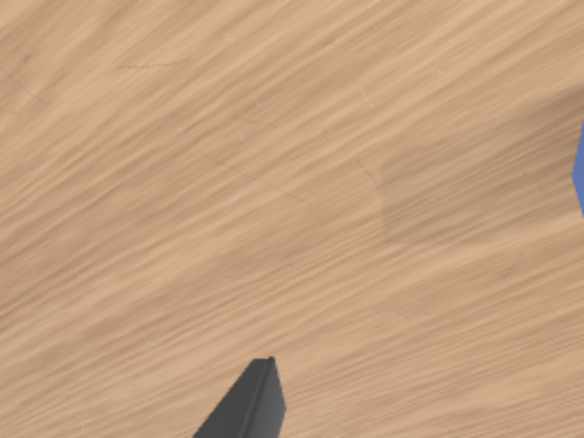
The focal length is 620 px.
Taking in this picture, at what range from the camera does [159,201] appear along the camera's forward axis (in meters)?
0.23

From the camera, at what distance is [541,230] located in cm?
21.2

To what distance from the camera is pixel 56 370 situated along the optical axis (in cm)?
31.1

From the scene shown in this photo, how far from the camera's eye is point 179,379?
0.30m

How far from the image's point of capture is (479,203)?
20.9 cm

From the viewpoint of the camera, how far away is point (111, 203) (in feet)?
0.77

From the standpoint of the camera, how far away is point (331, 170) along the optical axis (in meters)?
0.21

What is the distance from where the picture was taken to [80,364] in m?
0.30
